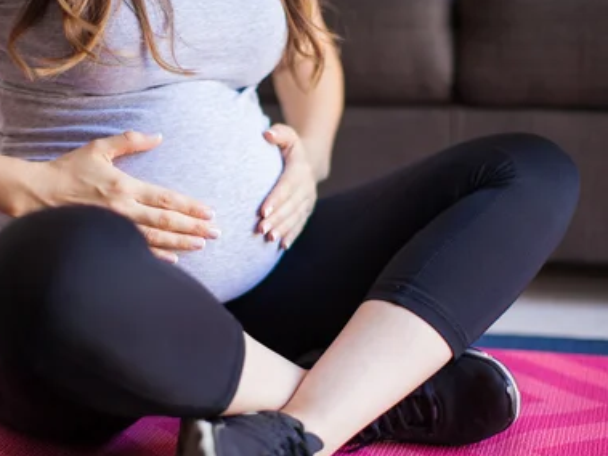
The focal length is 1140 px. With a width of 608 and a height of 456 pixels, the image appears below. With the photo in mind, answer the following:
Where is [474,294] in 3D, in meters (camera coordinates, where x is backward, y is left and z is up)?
(-0.98, -0.14, -0.06)

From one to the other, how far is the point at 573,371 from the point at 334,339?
1.27 ft

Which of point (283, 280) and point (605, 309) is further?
point (605, 309)

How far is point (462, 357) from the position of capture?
3.48ft

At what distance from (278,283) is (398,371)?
0.64ft

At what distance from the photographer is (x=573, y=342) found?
4.74ft

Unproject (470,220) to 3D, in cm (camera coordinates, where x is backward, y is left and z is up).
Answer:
(-102, -15, 1)

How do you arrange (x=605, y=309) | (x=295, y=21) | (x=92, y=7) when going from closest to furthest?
(x=92, y=7), (x=295, y=21), (x=605, y=309)

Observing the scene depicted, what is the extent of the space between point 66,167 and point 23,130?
93mm

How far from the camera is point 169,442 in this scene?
3.55ft

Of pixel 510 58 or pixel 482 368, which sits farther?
pixel 510 58

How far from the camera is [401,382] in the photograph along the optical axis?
95cm

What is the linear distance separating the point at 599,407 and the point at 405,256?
13.0 inches

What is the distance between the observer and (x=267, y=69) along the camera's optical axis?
1.10m

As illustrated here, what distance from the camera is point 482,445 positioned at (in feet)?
3.55

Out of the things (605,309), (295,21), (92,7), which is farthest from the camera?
(605,309)

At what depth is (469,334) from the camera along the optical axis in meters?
0.99

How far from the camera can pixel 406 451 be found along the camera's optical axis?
106 cm

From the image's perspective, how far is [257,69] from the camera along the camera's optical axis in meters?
1.07

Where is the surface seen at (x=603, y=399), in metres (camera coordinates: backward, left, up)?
(-1.22, -0.32, -0.18)

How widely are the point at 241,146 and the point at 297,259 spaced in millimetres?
141

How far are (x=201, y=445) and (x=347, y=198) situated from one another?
44 cm

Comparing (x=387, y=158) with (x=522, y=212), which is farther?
(x=387, y=158)
